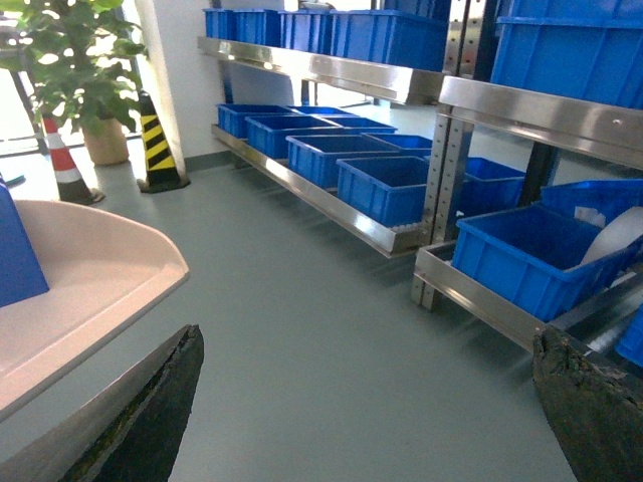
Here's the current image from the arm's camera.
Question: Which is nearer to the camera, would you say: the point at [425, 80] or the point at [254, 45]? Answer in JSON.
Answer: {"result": "point at [425, 80]"}

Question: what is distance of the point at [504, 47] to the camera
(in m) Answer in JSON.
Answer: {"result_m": 1.00}

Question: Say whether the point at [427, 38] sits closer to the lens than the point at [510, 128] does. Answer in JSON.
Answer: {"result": false}

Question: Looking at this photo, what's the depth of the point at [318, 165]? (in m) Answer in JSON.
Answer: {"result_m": 1.88}

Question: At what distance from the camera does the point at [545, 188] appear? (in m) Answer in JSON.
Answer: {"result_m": 1.52}

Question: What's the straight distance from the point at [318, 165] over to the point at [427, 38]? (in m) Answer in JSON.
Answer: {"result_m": 0.73}

